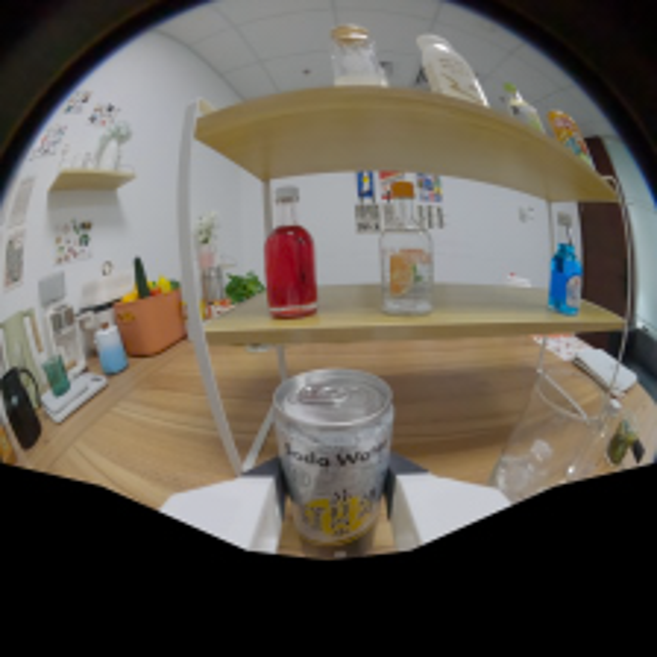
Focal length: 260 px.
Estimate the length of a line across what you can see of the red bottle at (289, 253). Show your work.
True size ≈ 3.4 cm
Opposite edges: (265, 253), (312, 253)
Size in the image = 312 − 265 = 47 px
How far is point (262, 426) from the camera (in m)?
0.295
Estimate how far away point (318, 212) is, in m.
1.821
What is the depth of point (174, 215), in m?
1.050
